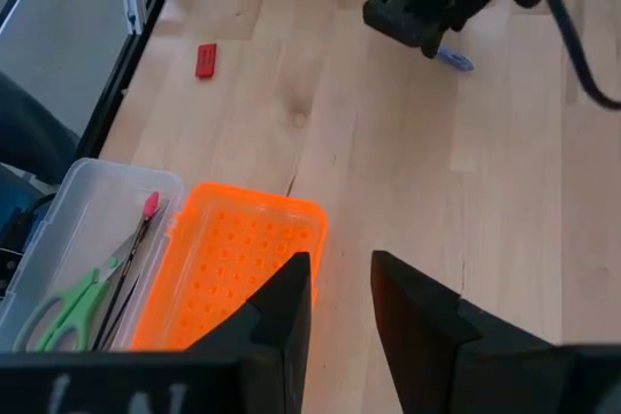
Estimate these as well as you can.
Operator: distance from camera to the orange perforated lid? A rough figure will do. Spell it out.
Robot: Thirty-five centimetres
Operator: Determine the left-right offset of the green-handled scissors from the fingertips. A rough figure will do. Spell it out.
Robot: Twenty-three centimetres left
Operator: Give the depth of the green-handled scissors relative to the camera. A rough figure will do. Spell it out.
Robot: Thirty-five centimetres
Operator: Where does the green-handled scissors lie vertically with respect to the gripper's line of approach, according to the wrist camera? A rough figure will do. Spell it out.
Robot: Fifteen centimetres down
